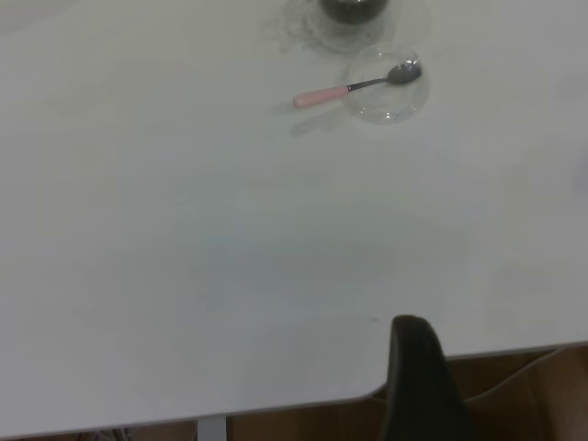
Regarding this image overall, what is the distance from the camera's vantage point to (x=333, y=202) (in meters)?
0.518

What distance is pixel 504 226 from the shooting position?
496mm

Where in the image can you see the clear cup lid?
(386, 86)

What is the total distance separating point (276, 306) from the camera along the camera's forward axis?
0.480m

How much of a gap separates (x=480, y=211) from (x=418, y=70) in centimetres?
16.3

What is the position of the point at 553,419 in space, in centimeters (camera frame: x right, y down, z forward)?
(47.6, 36.2, 106.9)

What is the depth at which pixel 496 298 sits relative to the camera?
1.541 feet

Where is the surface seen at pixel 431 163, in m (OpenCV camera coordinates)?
(0.122, -0.059, 0.527)

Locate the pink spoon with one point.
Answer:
(353,86)

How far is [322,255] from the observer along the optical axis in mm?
496

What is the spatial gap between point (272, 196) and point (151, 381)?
0.193m

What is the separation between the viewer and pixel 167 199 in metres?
0.530

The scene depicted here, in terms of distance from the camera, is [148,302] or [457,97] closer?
[148,302]

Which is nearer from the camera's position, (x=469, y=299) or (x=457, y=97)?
(x=469, y=299)

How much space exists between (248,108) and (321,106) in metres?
0.073

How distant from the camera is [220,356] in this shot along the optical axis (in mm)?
466

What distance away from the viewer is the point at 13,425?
454 millimetres

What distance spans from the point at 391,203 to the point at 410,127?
0.279 ft
